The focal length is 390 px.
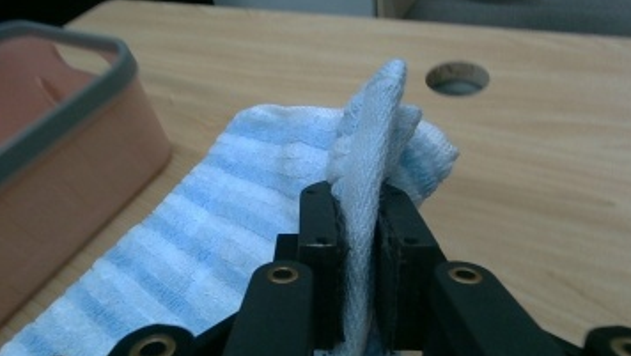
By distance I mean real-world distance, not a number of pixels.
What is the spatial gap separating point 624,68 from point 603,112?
0.188ft

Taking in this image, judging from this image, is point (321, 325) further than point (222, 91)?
No

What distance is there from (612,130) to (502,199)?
0.312 ft

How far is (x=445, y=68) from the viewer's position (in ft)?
1.07

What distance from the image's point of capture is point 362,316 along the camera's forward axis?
0.276ft

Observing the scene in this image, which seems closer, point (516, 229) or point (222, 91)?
point (516, 229)

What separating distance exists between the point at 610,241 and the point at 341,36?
0.960ft

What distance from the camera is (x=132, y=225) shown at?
265 millimetres

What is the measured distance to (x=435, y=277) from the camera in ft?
0.22

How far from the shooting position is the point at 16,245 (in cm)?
21.9

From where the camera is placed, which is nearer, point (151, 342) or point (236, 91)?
point (151, 342)

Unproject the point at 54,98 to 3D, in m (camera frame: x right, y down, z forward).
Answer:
(-0.247, -0.075, 0.364)

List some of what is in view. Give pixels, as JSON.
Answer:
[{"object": "towel", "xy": [234, 224]}]

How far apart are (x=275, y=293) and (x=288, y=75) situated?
31.9cm

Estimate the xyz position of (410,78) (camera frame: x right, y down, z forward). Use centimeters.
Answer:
(7.9, -8.3, 32.4)

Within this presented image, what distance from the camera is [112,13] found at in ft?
1.83

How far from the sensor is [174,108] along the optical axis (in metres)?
0.36

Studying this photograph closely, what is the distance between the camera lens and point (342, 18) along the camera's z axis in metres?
0.42
